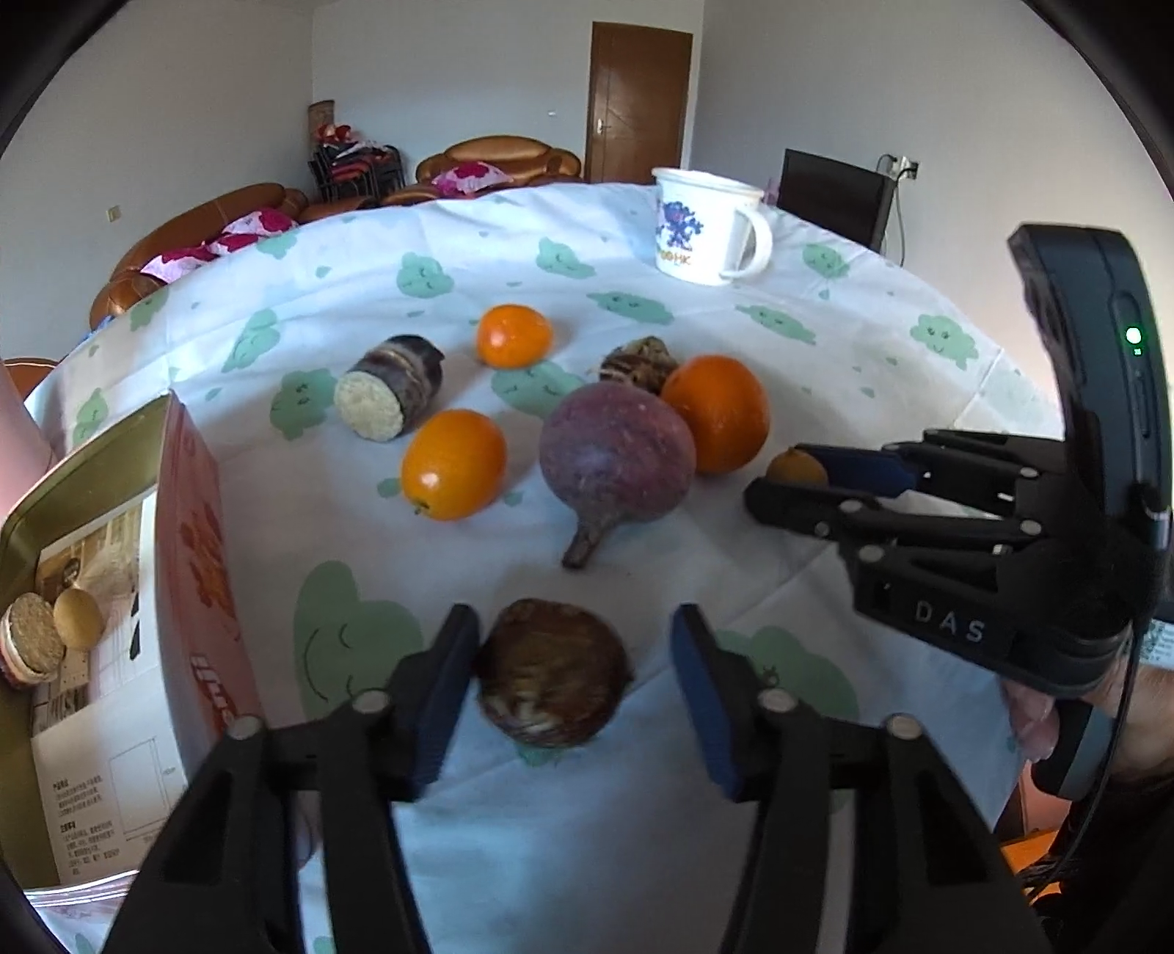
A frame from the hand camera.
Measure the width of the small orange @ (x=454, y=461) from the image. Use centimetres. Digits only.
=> 3.5
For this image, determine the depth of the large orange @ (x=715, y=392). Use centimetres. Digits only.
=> 15.5
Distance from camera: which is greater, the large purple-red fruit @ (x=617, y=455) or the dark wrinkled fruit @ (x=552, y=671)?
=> large purple-red fruit
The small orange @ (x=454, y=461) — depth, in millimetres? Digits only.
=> 141
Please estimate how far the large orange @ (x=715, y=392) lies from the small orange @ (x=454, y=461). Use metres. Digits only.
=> 0.096
